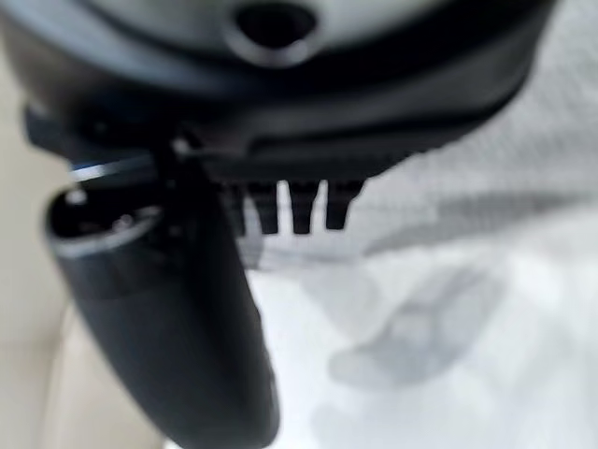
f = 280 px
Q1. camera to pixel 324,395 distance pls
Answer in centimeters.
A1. 21.7

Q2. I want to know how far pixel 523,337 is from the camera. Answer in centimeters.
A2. 16.8

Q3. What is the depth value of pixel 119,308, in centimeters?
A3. 6.6

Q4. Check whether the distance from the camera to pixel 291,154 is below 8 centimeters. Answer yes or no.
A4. Yes

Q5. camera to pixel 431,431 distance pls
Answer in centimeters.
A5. 17.4

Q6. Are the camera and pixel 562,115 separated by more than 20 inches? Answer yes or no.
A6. No

